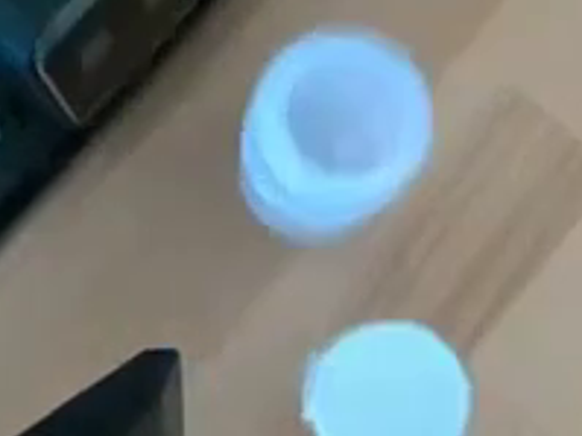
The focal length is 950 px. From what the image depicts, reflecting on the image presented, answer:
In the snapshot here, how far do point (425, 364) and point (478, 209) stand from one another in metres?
0.076

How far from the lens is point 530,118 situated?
22.7cm

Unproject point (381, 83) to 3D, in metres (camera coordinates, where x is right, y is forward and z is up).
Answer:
(0.015, 0.161, 0.023)

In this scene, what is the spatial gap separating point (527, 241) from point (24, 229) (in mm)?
117

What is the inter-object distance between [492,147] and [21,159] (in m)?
0.108

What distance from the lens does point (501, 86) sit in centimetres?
22.8

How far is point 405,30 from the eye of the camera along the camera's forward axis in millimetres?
228

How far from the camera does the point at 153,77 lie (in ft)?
0.734

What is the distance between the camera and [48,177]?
22.0 centimetres

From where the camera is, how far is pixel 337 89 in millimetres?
160

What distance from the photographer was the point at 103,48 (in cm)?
18.7

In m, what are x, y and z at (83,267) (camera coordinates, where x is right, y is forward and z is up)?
(-0.047, 0.217, -0.011)

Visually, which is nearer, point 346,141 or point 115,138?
point 346,141

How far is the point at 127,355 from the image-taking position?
21.5 centimetres

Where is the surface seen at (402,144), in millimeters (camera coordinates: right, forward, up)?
(19, 160, 12)

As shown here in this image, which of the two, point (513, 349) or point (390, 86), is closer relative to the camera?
point (390, 86)

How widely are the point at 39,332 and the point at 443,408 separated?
0.332ft

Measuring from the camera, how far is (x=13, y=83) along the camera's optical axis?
18.7 centimetres

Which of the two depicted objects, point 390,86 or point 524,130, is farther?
point 524,130

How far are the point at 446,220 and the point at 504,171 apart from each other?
1.9 cm

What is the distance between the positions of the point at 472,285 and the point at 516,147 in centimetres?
3.5
